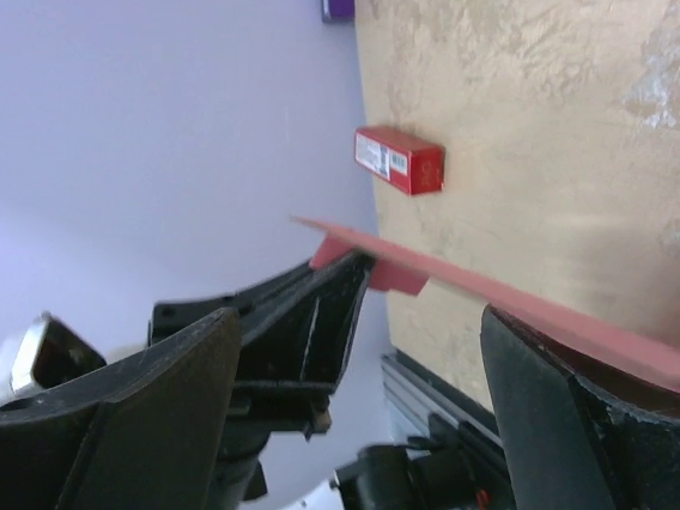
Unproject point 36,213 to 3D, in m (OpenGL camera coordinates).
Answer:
(-0.423, 0.057, -0.673)

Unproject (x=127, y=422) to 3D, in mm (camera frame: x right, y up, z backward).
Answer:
(-36, -28, -80)

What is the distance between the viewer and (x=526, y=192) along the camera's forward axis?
0.371 metres

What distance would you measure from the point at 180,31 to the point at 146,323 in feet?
1.428

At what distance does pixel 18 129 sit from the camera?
0.659 meters

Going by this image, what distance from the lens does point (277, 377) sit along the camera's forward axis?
247 millimetres

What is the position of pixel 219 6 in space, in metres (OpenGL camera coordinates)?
(-0.177, 0.367, -0.705)

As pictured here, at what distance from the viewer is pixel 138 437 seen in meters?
0.084

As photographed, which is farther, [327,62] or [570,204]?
[327,62]

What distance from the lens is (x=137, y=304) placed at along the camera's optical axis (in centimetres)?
71.8

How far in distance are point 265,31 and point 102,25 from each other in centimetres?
22.5

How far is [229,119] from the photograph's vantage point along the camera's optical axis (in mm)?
723

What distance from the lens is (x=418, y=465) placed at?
1.629 ft

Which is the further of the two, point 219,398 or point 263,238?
point 263,238

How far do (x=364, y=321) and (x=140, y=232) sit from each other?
0.373 metres

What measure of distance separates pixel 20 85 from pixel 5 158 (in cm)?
10.1

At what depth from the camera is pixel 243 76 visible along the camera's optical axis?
0.722 metres

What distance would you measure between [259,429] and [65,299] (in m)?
0.570

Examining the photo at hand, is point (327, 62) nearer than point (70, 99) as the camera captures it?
No

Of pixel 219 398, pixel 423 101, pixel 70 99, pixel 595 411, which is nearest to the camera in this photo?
pixel 595 411

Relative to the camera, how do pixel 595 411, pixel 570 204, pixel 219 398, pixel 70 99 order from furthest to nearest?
pixel 70 99 > pixel 570 204 > pixel 219 398 > pixel 595 411

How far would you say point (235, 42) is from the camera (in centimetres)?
71.5
